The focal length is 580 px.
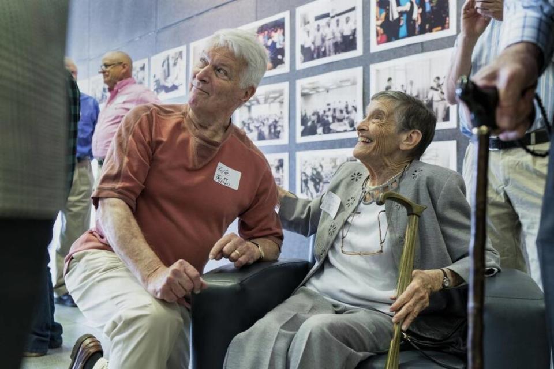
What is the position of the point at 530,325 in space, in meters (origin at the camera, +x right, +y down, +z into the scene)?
(0.64, 0.36, 1.48)

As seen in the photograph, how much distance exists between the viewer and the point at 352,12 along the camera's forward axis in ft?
10.6

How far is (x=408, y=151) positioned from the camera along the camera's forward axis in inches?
82.5

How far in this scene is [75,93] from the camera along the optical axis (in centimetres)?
255

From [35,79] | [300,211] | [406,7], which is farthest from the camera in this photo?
[406,7]

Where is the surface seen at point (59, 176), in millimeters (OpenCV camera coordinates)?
(-312, -12, 836)

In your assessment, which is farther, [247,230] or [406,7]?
[406,7]

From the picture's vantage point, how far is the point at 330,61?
3361 mm

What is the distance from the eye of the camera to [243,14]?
13.0ft

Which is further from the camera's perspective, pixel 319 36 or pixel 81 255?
pixel 319 36

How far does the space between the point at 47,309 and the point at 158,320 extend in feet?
5.28

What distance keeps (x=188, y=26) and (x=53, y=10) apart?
3.79 m

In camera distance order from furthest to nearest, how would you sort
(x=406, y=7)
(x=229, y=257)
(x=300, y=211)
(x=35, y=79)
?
(x=406, y=7) → (x=300, y=211) → (x=229, y=257) → (x=35, y=79)

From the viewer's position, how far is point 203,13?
431 centimetres

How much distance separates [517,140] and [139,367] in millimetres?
1200

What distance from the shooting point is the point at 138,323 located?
1677 mm

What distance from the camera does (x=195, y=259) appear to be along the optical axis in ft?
6.70

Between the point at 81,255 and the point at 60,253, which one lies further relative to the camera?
the point at 60,253

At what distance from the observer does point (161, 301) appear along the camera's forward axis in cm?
176

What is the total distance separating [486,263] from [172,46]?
3.45 meters

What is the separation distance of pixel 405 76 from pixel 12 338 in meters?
2.50

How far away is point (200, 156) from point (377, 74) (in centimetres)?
141

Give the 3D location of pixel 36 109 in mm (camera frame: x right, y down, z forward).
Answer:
(-319, -99, 774)
